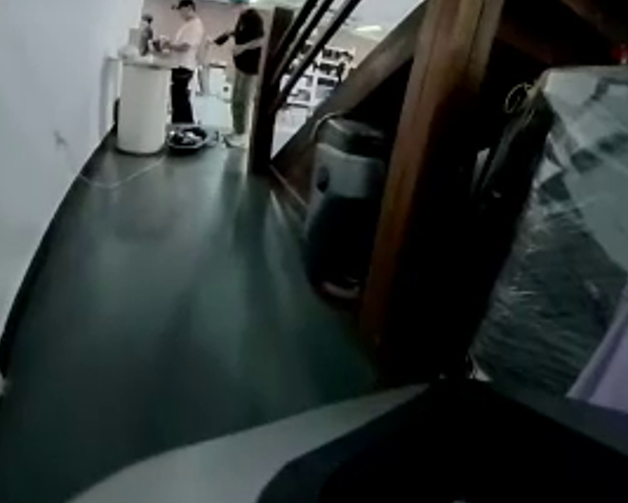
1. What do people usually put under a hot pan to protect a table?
A trivet or heatproof mat
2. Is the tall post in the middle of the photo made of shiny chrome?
No, the post looks like brown wood.
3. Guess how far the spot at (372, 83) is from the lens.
Approx. 1.385 m.
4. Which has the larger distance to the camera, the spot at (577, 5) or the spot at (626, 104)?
The spot at (577, 5).
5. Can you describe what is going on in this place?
This is an indoor space with a dark, smooth floor running between a pale wall and some wooden beams. Two people are standing at the far end near a rounded white counter, and there are shelves in the brighter area behind. Something wrapped in clear plastic stands on the right.
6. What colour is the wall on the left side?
The wall on the left is white.
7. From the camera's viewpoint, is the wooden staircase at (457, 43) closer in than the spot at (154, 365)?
Yes.
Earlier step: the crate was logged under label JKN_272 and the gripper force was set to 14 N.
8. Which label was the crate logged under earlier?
JKN_272
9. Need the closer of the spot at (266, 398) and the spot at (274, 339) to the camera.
The spot at (266, 398).
